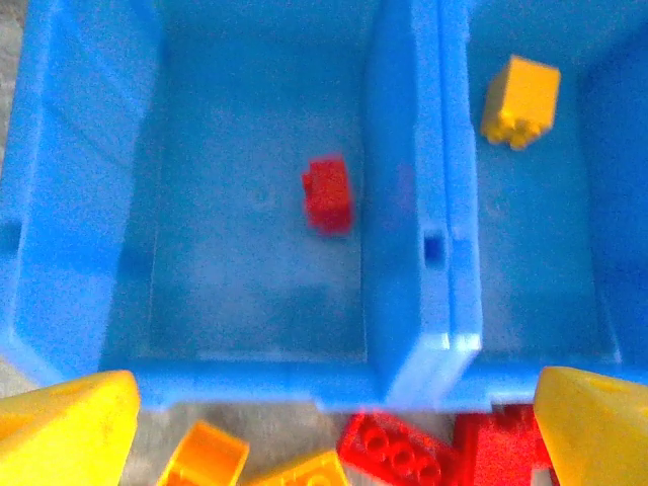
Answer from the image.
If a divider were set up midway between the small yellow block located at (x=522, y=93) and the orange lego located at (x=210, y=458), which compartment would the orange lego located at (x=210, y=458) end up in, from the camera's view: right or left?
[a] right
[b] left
b
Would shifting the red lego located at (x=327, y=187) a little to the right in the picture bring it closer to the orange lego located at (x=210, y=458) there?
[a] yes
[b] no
b
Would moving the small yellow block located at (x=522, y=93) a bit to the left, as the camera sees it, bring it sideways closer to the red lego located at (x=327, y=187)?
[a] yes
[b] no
a
